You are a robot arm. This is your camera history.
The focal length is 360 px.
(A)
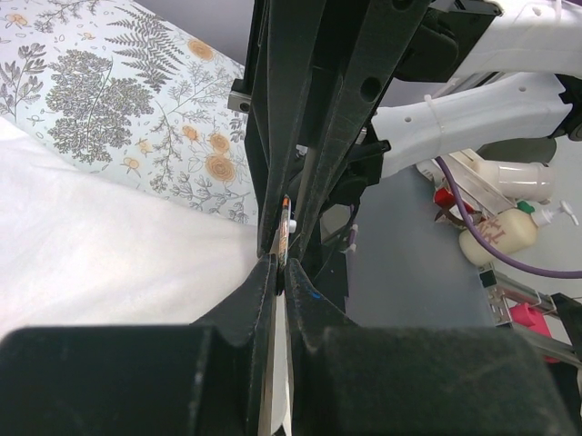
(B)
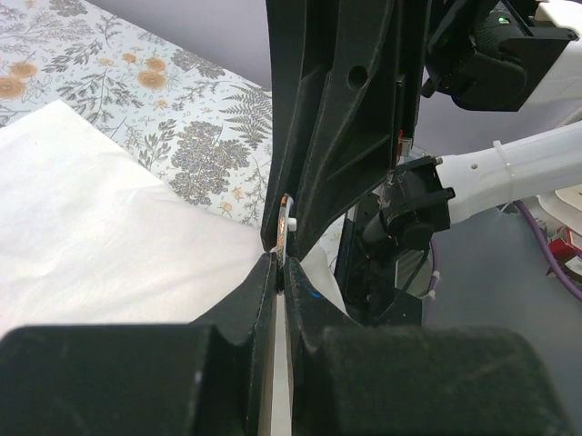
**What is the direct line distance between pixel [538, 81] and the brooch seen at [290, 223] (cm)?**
22.5 cm

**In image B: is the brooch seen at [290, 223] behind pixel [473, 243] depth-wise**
No

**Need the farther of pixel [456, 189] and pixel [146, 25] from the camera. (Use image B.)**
Pixel [146, 25]

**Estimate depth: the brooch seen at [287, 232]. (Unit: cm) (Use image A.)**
14.9 cm

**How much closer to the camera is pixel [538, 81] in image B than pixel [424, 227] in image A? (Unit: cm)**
41.8 cm

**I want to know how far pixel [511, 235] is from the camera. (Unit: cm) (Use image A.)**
63.9 cm

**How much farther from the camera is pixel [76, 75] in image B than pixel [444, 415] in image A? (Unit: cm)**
45.8 cm

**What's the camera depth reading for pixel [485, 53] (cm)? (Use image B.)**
21.8 cm

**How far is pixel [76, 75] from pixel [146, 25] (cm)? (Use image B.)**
20.2 cm

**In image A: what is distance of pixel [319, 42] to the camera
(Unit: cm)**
14.1 cm

